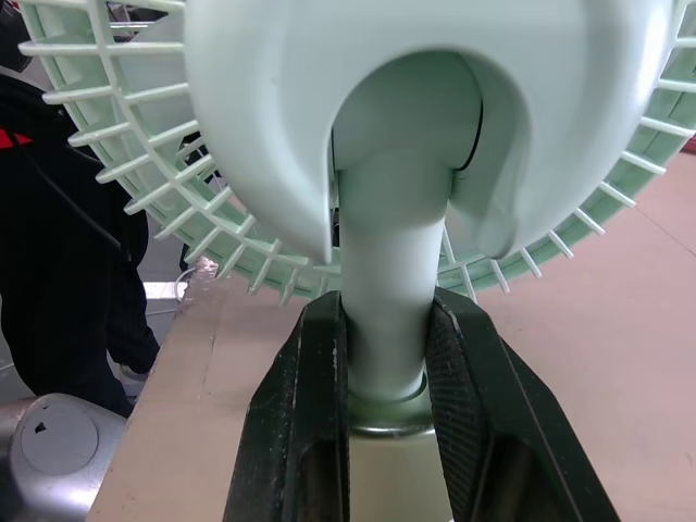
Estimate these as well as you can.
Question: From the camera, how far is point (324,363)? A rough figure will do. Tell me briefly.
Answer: Somewhere near 0.07 m.

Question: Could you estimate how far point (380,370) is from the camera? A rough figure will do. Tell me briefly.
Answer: Estimated at 0.09 m.

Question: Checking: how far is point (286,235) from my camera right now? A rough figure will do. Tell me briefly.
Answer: Somewhere near 0.06 m.

